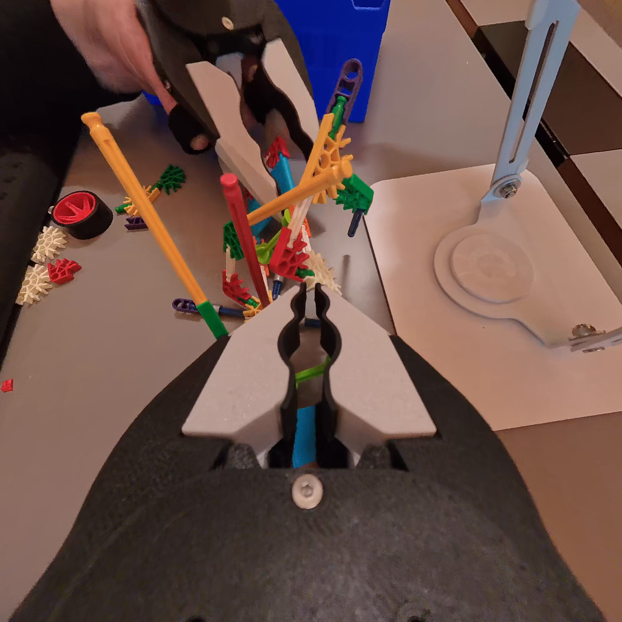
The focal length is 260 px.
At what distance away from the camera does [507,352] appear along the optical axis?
0.188 metres

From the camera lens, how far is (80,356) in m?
0.207

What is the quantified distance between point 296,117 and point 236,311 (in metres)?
0.150

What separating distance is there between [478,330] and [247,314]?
17.2cm

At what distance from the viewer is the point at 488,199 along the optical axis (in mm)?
232

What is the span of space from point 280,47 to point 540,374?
0.289 m

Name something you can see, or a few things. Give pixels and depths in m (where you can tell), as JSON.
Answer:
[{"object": "blue bin", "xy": [336, 50], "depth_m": 0.233}, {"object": "red connector", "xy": [63, 269], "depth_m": 0.232}, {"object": "light green rod", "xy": [311, 372], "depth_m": 0.182}, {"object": "model", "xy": [330, 162]}, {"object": "red hub", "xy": [80, 213], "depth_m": 0.251}]

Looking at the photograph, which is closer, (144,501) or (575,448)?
(144,501)

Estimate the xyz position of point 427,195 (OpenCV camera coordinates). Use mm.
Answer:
(110, -109, 246)

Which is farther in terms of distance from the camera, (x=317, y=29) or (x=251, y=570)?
(x=317, y=29)

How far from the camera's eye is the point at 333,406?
7.1 centimetres

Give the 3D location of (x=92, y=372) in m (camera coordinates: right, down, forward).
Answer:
(-0.169, 0.047, 0.202)

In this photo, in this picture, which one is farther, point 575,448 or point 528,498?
point 575,448

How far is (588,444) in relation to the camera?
16.6 centimetres

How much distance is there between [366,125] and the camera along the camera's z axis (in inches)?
11.52

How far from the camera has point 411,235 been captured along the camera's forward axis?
23.1cm

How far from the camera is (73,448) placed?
18.1cm

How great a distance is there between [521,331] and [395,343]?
0.529 ft
